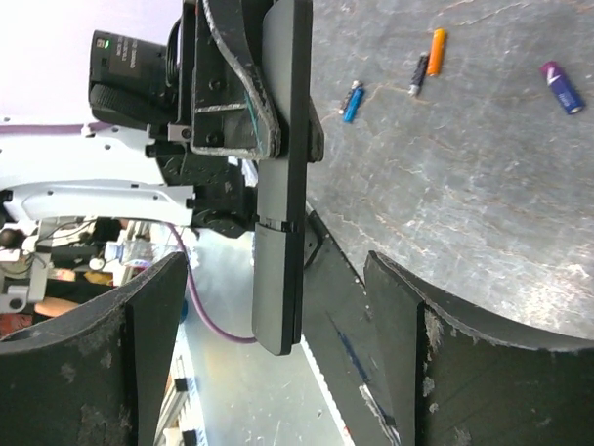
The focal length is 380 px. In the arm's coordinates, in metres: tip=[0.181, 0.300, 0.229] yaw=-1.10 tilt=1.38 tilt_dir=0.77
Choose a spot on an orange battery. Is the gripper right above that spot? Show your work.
Orange battery: pixel (436, 55)
Where the gripper would land: (541, 292)
Error right in the picture ≈ -0.038 m
Error up in the picture ≈ 0.226 m
Picture right, in the arm's axes = (cos(yaw), sin(yaw)) = (cos(-1.10), sin(-1.10)) = (0.454, -0.891)
Picture up, in the arm's axes = (-sin(yaw), cos(yaw)) = (0.891, 0.454)
Move = error right × picture right + error up × picture up = -0.038 × (0.454, -0.891) + 0.226 × (0.891, 0.454) = (0.184, 0.136) m
New position = tip + move = (0.181, 0.300) + (0.184, 0.136) = (0.365, 0.436) m
Distance to move = √(0.184² + 0.136²) = 0.229 m
Lined up (within 0.02 m)? 0.229 ≥ 0.02, so no
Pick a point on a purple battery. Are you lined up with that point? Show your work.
Purple battery: pixel (558, 81)
Where the gripper would land: (541, 292)
Error right in the picture ≈ 0.048 m
Error up in the picture ≈ 0.140 m
Picture right, in the arm's axes = (cos(yaw), sin(yaw)) = (cos(-1.10), sin(-1.10)) = (0.454, -0.891)
Picture up, in the arm's axes = (-sin(yaw), cos(yaw)) = (0.891, 0.454)
Move = error right × picture right + error up × picture up = 0.048 × (0.454, -0.891) + 0.140 × (0.891, 0.454) = (0.147, 0.021) m
New position = tip + move = (0.181, 0.300) + (0.147, 0.021) = (0.328, 0.321) m
Distance to move = √(0.147² + 0.021²) = 0.148 m
Lined up (within 0.02 m)? 0.148 ≥ 0.02, so no
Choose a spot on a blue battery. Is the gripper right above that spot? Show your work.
Blue battery: pixel (358, 93)
Where the gripper would land: (541, 292)
Error right in the picture ≈ -0.142 m
Error up in the picture ≈ 0.247 m
Picture right, in the arm's axes = (cos(yaw), sin(yaw)) = (cos(-1.10), sin(-1.10)) = (0.454, -0.891)
Picture up, in the arm's axes = (-sin(yaw), cos(yaw)) = (0.891, 0.454)
Move = error right × picture right + error up × picture up = -0.142 × (0.454, -0.891) + 0.247 × (0.891, 0.454) = (0.156, 0.239) m
New position = tip + move = (0.181, 0.300) + (0.156, 0.239) = (0.337, 0.539) m
Distance to move = √(0.156² + 0.239²) = 0.285 m
Lined up (within 0.02 m)? 0.285 ≥ 0.02, so no
